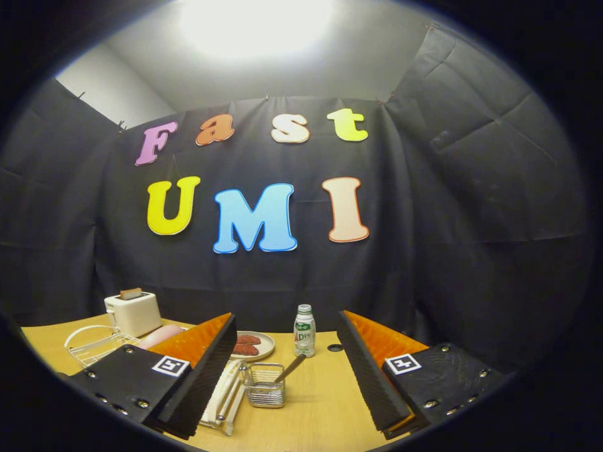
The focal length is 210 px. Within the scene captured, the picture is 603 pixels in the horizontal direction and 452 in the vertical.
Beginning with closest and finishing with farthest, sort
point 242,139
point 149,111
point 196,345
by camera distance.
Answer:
point 196,345
point 242,139
point 149,111

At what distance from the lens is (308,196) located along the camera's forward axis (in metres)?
0.852

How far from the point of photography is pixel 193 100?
4.791 ft

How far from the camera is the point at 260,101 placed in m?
1.038

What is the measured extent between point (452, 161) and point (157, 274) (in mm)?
1351

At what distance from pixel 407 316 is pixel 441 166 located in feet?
2.354

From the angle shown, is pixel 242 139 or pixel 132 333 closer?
pixel 132 333

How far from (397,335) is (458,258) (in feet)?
2.231

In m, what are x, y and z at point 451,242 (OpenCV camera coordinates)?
(0.546, 0.059, 0.599)

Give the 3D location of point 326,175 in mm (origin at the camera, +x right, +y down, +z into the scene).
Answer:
(111, -255, 879)

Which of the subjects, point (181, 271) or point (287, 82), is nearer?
point (181, 271)

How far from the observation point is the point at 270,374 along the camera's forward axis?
1.143 feet

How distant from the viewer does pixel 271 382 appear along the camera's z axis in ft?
1.023

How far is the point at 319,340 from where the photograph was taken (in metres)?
0.578

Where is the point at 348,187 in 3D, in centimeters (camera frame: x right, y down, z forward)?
(20.5, -19.1, 85.8)

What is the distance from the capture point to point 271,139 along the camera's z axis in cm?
94.6

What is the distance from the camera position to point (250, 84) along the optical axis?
1.378m

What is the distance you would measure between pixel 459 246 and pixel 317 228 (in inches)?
21.89

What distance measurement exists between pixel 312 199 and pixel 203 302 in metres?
0.683

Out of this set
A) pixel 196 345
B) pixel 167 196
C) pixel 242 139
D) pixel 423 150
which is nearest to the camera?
pixel 196 345

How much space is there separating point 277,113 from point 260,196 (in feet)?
1.976

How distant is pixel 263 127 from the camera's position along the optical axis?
38.15 inches

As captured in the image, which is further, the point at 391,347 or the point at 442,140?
the point at 442,140
